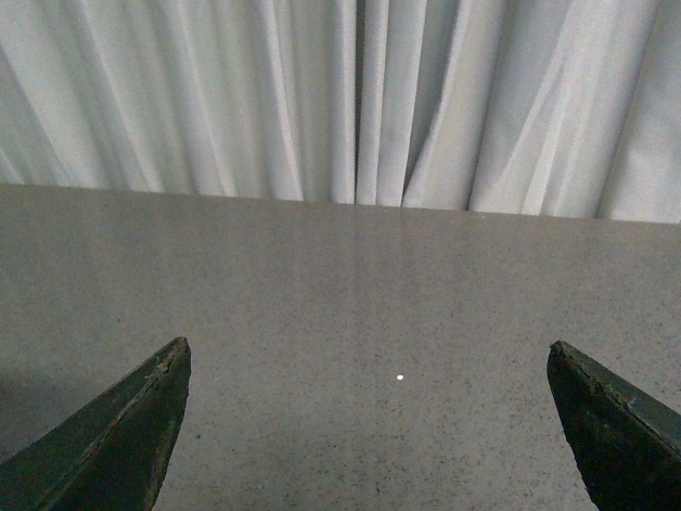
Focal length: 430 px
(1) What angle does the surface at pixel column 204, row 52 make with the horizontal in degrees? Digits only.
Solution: 87
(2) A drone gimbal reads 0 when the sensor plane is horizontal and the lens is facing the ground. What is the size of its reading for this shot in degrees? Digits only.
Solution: 57
